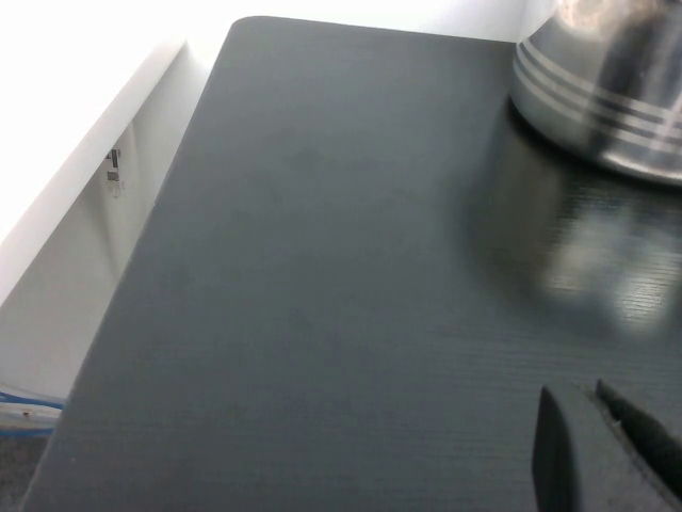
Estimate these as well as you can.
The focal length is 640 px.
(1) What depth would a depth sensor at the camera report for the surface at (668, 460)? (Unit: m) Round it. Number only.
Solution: 0.08
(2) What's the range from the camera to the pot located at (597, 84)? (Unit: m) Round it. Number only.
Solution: 0.42
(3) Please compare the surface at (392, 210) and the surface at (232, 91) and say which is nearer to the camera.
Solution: surface at (392, 210)
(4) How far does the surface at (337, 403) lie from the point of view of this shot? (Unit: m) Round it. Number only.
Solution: 0.26
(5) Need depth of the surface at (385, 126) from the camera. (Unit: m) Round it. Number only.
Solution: 0.44
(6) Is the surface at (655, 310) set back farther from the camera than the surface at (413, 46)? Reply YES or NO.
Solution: NO.
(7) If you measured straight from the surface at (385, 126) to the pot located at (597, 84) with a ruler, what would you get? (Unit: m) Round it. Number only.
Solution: 0.14
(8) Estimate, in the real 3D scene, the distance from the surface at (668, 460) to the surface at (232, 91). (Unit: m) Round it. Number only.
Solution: 0.41
